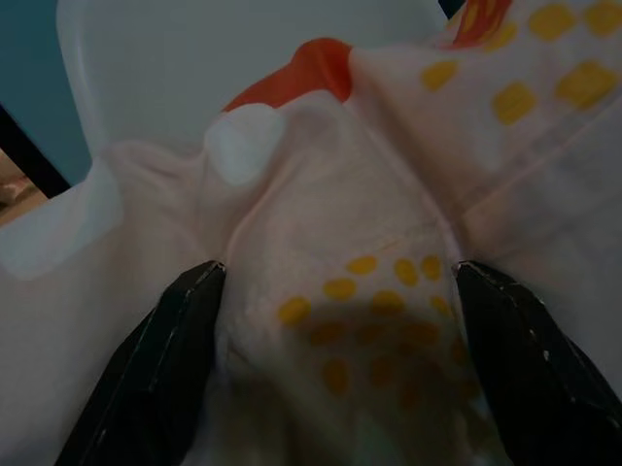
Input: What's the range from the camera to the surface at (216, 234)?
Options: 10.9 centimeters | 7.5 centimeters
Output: 10.9 centimeters
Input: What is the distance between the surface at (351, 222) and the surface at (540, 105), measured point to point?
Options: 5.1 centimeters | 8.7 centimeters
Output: 5.1 centimeters
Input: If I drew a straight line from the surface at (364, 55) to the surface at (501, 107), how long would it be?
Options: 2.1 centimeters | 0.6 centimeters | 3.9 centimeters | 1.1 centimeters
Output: 3.9 centimeters
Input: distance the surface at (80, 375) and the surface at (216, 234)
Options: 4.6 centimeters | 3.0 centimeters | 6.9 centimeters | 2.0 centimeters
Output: 4.6 centimeters
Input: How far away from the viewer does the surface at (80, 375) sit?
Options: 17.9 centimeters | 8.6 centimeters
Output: 8.6 centimeters
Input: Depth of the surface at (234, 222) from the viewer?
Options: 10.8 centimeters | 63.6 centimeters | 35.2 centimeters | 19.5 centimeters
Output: 10.8 centimeters
